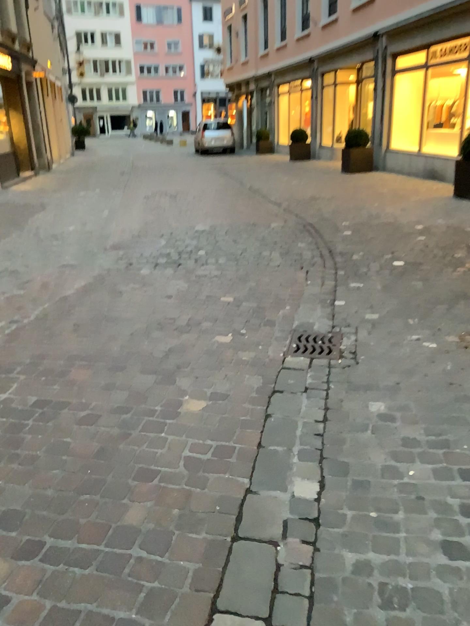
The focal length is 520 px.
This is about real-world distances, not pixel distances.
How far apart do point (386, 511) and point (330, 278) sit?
285 cm

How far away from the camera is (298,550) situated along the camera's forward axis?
5.45 feet

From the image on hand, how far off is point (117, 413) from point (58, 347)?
1.00 meters

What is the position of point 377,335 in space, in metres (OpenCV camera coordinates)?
(0.93, 0.19, 3.37)

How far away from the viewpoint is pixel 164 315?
3.77 metres

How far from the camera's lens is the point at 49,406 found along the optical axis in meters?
2.58

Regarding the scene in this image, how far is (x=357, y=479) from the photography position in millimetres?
1992

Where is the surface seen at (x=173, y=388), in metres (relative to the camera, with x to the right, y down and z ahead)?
(-0.31, 0.43, 2.70)

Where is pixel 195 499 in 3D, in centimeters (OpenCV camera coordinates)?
(-14, 70, 190)

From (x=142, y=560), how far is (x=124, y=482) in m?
0.42

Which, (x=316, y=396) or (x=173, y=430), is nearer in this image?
(x=173, y=430)

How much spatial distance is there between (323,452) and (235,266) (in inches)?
110

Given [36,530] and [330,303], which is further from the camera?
[330,303]

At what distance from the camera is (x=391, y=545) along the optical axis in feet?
5.47

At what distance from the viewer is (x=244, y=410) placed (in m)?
2.49

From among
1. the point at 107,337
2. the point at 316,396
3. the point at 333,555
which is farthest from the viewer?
the point at 107,337

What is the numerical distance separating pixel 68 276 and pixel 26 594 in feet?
11.6

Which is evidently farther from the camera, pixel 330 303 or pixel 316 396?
pixel 330 303

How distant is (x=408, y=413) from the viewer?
242cm

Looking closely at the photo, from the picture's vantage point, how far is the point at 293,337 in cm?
337

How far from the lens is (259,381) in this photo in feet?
9.13

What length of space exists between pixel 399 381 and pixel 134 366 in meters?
1.45

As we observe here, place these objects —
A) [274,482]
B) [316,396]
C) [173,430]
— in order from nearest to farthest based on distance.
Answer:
[274,482]
[173,430]
[316,396]
